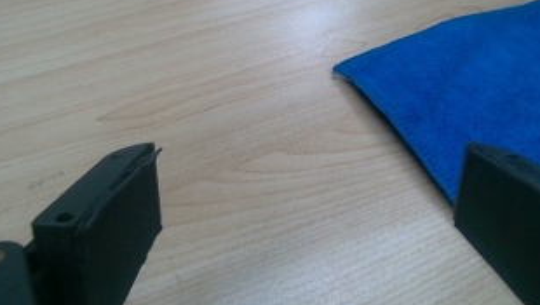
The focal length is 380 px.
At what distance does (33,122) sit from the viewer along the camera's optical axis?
0.18m

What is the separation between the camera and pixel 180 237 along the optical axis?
5.83 inches

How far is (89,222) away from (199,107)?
13.1cm

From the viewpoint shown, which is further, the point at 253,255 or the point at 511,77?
the point at 511,77

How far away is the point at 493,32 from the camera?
0.743ft

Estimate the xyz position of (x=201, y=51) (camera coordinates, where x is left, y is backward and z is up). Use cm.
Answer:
(4.0, -21.6, 5.8)

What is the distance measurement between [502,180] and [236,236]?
0.10 m

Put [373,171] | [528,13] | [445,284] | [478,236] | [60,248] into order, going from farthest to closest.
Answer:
[528,13], [373,171], [445,284], [478,236], [60,248]

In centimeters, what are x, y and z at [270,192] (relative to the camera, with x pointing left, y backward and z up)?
(0.0, -16.2, -1.7)

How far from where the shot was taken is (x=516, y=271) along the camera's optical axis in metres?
0.08

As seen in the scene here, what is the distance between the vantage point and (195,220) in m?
0.15

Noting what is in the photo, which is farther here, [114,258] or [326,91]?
[326,91]

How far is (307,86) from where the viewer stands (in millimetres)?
203

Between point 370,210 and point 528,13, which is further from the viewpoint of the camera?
point 528,13

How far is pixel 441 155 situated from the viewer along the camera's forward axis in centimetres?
17.2

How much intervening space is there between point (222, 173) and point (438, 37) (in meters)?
0.15

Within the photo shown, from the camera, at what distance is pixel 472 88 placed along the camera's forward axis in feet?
0.65

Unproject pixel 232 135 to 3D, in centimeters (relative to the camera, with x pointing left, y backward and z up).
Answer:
(1.8, -18.0, 0.8)

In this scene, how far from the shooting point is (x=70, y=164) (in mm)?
166

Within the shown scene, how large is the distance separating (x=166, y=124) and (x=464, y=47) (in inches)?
6.71

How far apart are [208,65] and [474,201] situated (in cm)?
15.7

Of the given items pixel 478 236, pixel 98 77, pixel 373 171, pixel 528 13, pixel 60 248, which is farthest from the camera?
pixel 528 13

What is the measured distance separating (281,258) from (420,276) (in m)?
0.05
